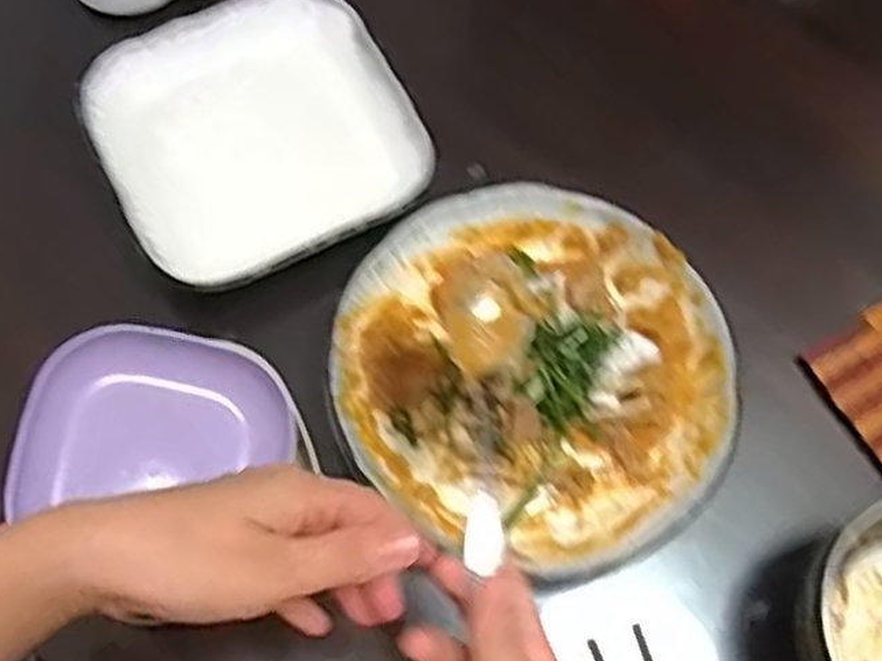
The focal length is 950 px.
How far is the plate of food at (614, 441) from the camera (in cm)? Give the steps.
Endpoints: (329, 382), (737, 382)
Real size ≈ 23.2 cm
Size in the image = 737 − 329 = 408 px
Distance = focal length × real size / size in the image = 950 × 23.2 / 408 = 54.0 cm
